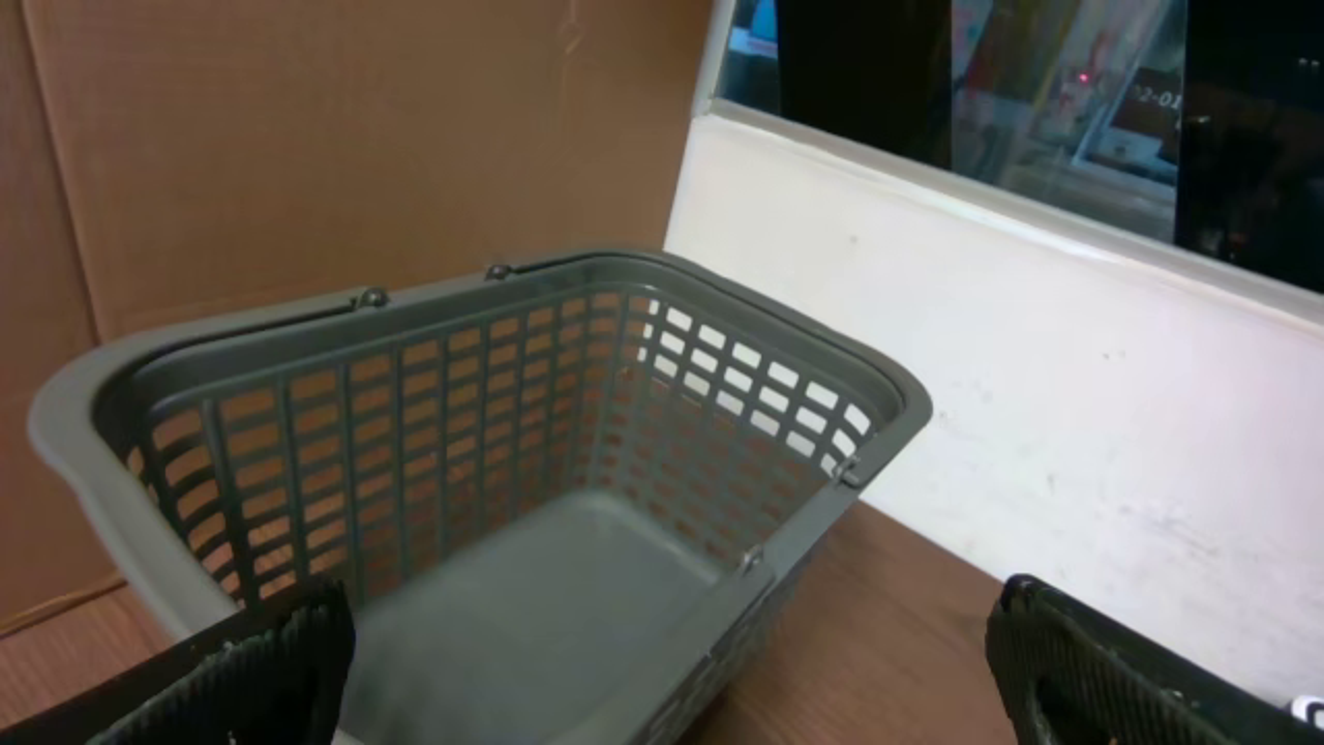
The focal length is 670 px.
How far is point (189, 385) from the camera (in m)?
0.33
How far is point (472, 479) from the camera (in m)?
0.54
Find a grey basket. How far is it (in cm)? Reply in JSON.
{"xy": [323, 435], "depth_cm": 40.6}
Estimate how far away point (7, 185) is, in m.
0.36
